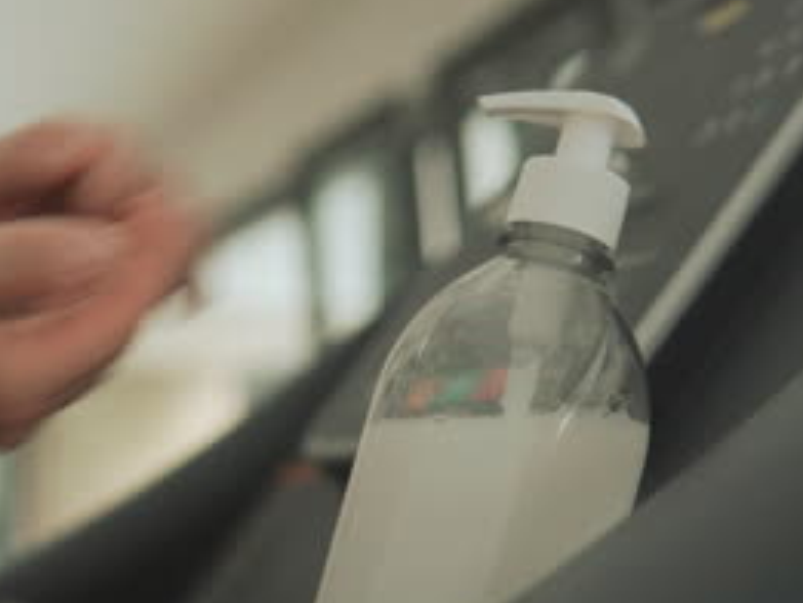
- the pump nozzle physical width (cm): 4.4
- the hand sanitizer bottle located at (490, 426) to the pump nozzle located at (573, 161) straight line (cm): 8.0
